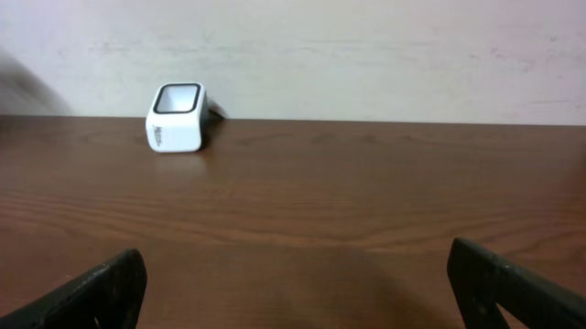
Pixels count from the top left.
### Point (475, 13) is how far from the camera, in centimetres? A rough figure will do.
Approximately 49 centimetres.

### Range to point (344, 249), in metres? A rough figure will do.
It's 0.31 metres away.

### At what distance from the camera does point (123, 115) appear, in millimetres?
645 millimetres.

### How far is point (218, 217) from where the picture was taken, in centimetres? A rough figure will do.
I'd estimate 36 centimetres.

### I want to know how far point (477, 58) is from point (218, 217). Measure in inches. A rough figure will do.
My estimate is 20 inches.

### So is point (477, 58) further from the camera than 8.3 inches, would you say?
yes

